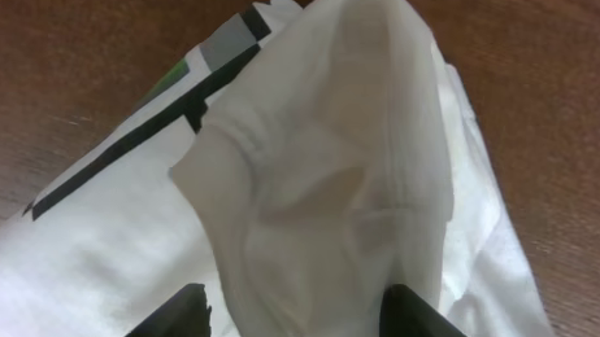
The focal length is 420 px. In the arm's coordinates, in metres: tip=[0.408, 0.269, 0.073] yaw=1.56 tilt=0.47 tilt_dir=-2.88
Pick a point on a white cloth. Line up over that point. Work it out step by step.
White cloth: pixel (339, 196)
Where the gripper would land: (293, 303)
Error right in the picture ~ 0.010 m
Error up in the picture ~ 0.024 m
Picture right, in the arm's axes = (cos(yaw), sin(yaw)) = (cos(1.56), sin(1.56)) = (0.011, 1.000)
Picture up, in the arm's axes = (-sin(yaw), cos(yaw)) = (-1.000, 0.011)
Move = error right * picture right + error up * picture up = 0.010 * (0.011, 1.000) + 0.024 * (-1.000, 0.011) = (-0.024, 0.010) m
Goal = tip + move = (0.408, 0.269) + (-0.024, 0.010) = (0.384, 0.279) m
Distance to move = sqrt((-0.024)**2 + 0.010**2) = 0.026 m
Already lined up (within 0.02 m)? 0.026 >= 0.02, so no
